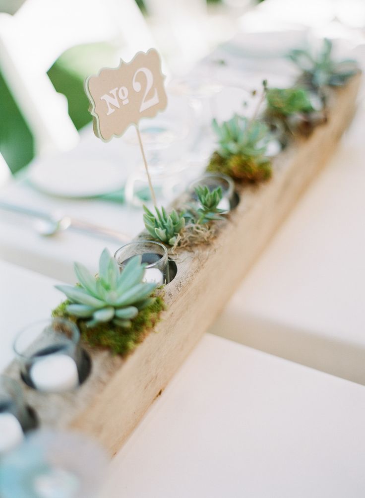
Jaw opening for the glass votive holder located at 51,356? (in inches) -> 2.2
How long is the moss clump located at 115,332 in reality? (in inches) -> 3.5
I need to know which of the moss clump located at 115,332 and the wooden dowel stick is farther from the camera. -> wooden dowel stick
Give the depth of the glass votive holder located at 51,356 relative to the camera. (in inches) -> 23.3
